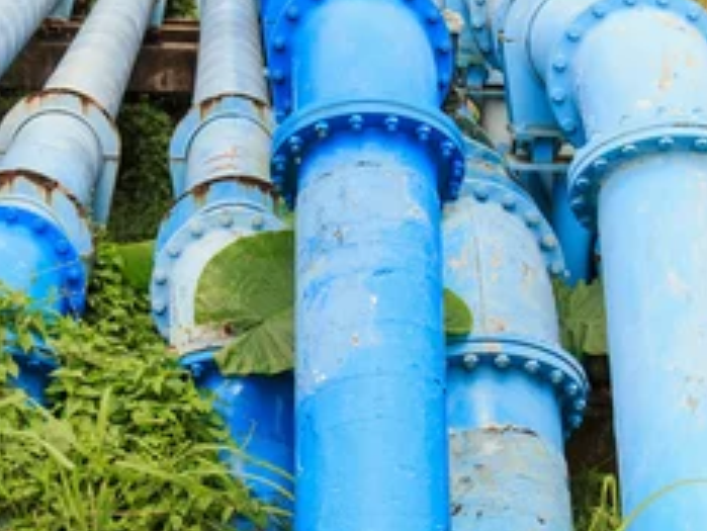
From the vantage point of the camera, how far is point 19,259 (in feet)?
20.1

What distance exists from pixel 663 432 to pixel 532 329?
1.17 meters

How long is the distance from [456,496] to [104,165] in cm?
355

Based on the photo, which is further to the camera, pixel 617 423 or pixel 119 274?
pixel 119 274

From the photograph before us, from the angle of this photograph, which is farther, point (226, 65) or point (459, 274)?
point (226, 65)

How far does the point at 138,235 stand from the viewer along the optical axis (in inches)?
492

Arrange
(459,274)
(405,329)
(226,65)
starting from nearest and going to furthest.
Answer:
(405,329)
(459,274)
(226,65)

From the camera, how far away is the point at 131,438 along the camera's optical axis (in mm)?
5284

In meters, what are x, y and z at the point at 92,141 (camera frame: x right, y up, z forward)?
(-1.15, 0.55, 8.04)

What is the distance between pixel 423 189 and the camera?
5.22 meters

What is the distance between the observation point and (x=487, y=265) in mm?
6117

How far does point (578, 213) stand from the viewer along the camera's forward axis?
218 inches

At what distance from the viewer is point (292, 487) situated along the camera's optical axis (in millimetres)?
5412

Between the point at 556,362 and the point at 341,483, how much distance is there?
133 cm

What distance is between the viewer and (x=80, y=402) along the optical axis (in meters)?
5.38

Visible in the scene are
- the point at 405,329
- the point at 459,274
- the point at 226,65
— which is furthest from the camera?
the point at 226,65

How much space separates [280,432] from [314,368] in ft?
2.56

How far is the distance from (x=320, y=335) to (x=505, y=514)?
862mm

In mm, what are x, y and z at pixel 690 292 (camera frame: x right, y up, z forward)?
(880, -72, 4932)

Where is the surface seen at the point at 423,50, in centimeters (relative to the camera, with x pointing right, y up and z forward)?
(21, 66, 563)

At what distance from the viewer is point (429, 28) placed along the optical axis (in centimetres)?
582

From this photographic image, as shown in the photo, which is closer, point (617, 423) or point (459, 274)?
point (617, 423)

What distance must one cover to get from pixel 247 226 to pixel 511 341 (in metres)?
1.10
